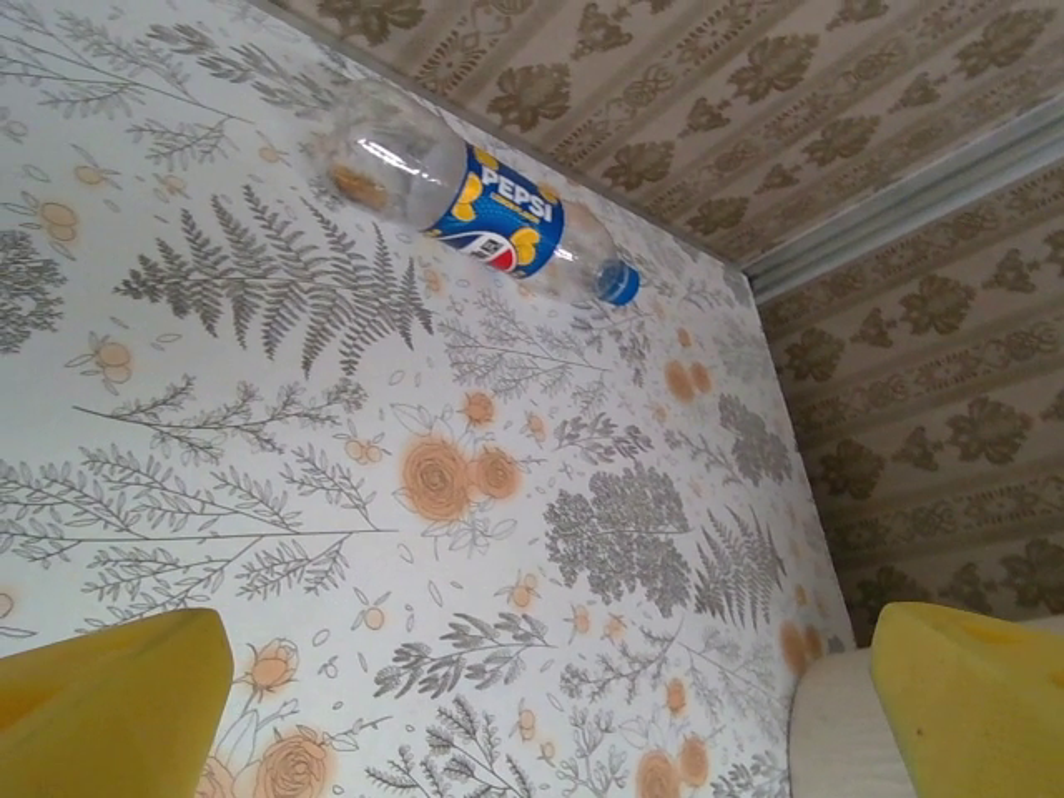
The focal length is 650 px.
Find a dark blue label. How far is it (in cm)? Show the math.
Pixel: (504, 220)
Opposite edges: (481, 258), (522, 176)
Apparent size = √((522 - 481)² + (258 - 176)²) = 92 px
Real size ≈ 5.3 cm
Distance = focal length · real size / apparent size = 650 · 5.3 / 92 = 37.4 cm
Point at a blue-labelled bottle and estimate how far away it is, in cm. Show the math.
Pixel: (396, 158)
Opposite edges: (457, 248), (508, 166)
Apparent size = √((508 - 457)² + (248 - 166)²) = 97 px
Real size ≈ 5.5 cm
Distance = focal length · real size / apparent size = 650 · 5.5 / 97 = 36.9 cm
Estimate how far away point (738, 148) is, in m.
0.600
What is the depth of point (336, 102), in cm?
37.9
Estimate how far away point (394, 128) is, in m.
0.334
